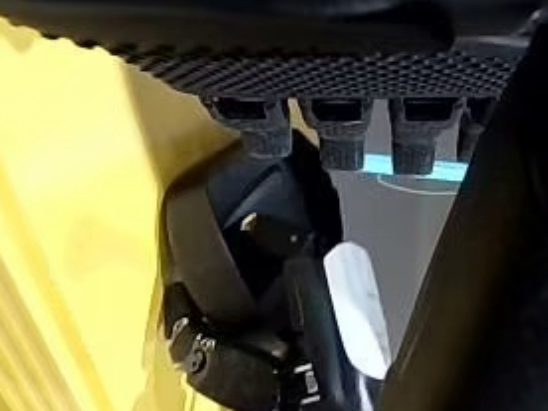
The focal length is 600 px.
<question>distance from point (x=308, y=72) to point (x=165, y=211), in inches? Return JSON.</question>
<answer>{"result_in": 10.9}</answer>
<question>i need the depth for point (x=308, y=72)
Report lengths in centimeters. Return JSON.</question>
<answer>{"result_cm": 8.2}</answer>
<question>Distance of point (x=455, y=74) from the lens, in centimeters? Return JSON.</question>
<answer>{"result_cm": 7.4}</answer>
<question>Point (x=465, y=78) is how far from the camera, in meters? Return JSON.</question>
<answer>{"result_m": 0.075}</answer>
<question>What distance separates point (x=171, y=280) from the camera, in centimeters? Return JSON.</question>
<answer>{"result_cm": 36.6}</answer>
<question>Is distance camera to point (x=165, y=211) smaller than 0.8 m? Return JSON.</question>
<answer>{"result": true}</answer>
